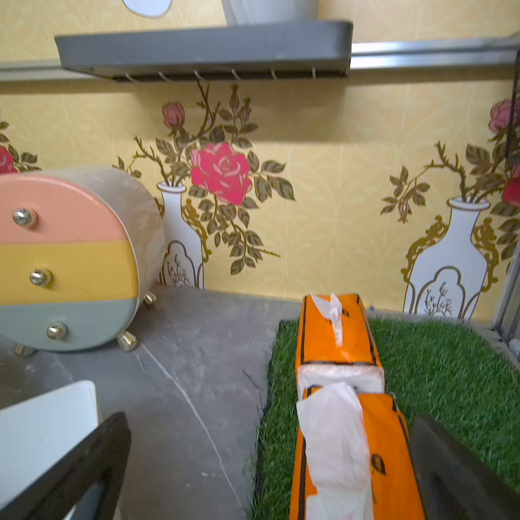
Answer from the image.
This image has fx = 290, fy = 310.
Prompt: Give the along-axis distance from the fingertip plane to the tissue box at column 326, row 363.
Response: Along the tool axis, the tissue box at column 326, row 363 sits beyond the tool tip by 176 mm.

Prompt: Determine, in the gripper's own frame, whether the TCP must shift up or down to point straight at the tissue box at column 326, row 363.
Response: In the gripper frame, the vertical direction toward the tissue box at column 326, row 363 is down.

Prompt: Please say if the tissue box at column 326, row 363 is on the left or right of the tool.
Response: To reach the tissue box at column 326, row 363, the hand has to go right.

